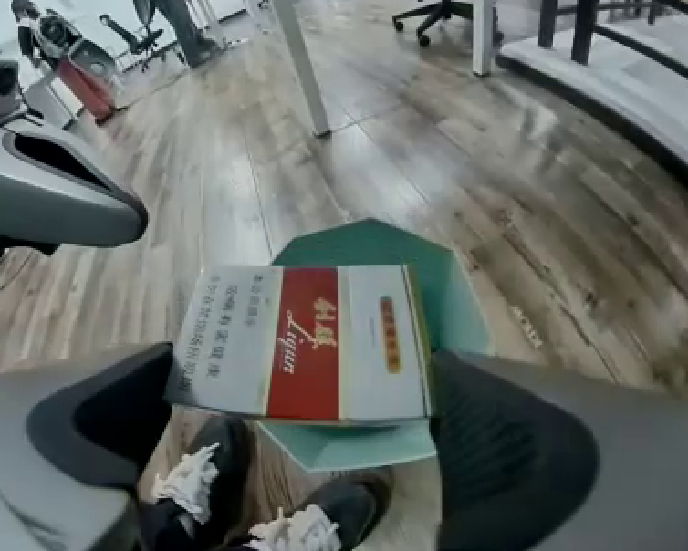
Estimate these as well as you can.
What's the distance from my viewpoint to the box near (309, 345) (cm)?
8.6 cm, roughly.
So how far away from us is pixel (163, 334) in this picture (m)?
Roughly 0.574 m from the viewpoint.
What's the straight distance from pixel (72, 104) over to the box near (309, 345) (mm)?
It's about 4615 mm.
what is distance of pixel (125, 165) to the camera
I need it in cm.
Roughly 108.6 cm.
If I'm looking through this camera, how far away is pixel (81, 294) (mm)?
Around 683 mm.
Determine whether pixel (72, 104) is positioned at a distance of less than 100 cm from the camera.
no
